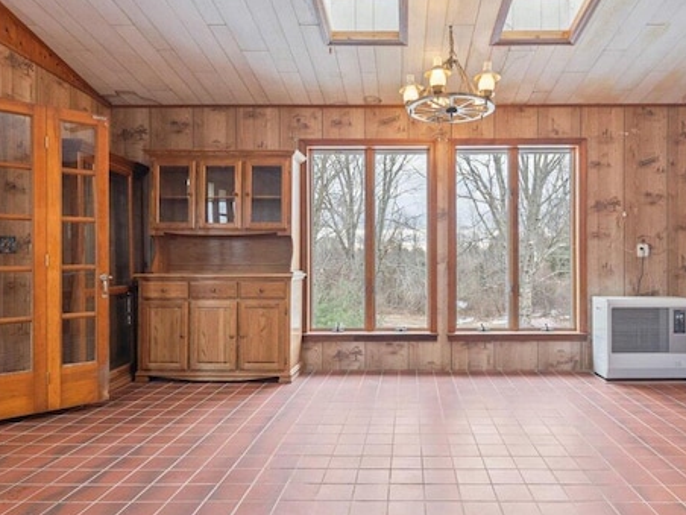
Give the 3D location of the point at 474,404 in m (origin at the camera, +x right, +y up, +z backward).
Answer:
(0.98, -1.11, -3.93)

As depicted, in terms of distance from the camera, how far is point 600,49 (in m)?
4.10

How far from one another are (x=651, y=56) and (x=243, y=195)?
3.61 m

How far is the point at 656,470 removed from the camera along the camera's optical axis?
2.79 meters

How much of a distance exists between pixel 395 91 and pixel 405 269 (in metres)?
1.69

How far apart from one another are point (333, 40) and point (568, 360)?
3631mm

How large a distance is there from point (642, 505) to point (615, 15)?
321cm

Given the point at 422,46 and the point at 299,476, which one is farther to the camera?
the point at 422,46

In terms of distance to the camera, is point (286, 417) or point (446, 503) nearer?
point (446, 503)

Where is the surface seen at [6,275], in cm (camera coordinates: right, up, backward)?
(-230, -12, -350)

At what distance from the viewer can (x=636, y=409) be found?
3835 mm

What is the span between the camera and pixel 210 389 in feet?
14.5

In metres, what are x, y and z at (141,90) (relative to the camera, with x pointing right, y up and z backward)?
(-1.86, 1.55, -4.72)

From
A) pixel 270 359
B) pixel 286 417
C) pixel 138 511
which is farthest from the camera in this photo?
pixel 270 359

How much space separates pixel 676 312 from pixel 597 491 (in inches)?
108

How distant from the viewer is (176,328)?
4594mm

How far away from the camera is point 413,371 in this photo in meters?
5.00

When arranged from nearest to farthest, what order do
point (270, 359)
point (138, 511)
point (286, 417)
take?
point (138, 511) → point (286, 417) → point (270, 359)

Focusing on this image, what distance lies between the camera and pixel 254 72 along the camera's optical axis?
442cm

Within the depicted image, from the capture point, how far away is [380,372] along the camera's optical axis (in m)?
4.98

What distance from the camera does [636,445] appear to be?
312 centimetres

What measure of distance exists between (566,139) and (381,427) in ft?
10.9

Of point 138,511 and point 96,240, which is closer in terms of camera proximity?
point 138,511
